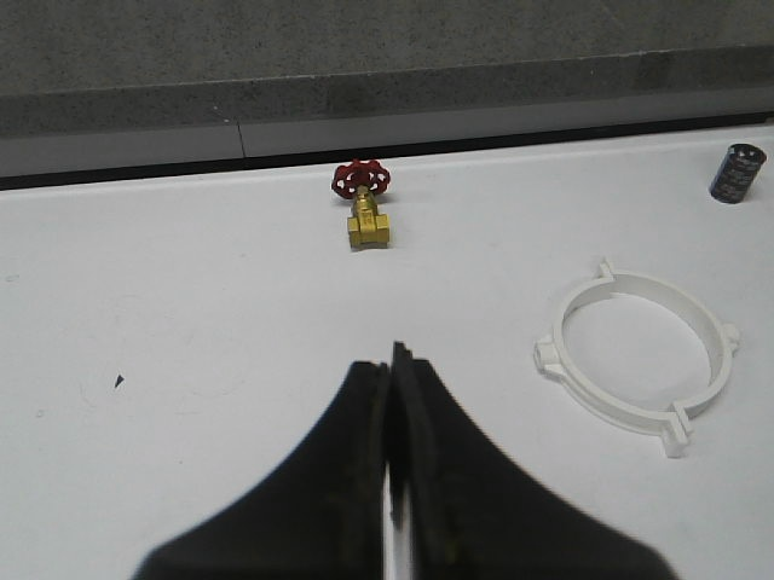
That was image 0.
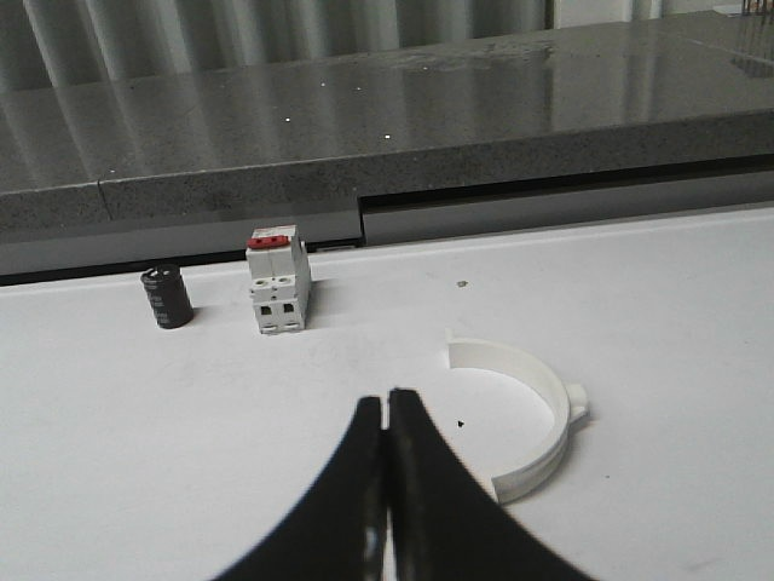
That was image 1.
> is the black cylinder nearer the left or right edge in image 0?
right
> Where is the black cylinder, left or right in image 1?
left
